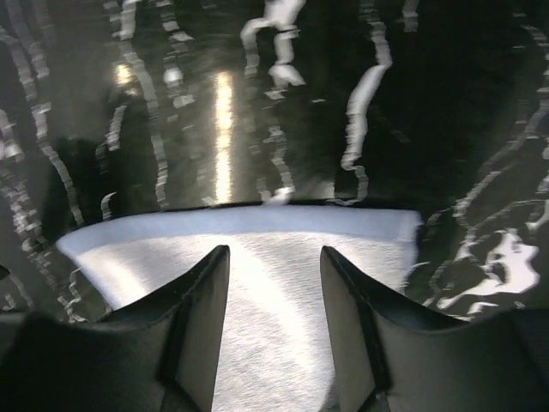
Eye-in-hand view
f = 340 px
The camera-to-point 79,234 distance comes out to 0.228 metres.
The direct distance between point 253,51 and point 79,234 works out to 0.171 metres.
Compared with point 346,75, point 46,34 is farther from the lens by 0.024 metres.
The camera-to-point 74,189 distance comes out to 0.217 metres.
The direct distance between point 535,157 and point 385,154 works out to 0.062 metres.
